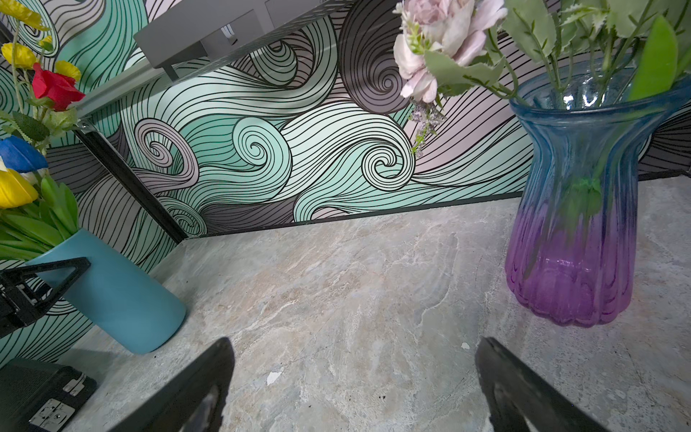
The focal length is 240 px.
Q: What distance along the pointing axis separates the jaws from the broad green leaf located at (529, 24)?
A: ~177 mm.
Q: how far do the fingers have to go forward to get to the purple vase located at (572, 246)
A: ~124 mm.
Q: need to line the fingers up with the broad green leaf located at (529, 24), which way, left or right?
A: Right.
Q: Align with the purple vase: left or right?
A: Right.
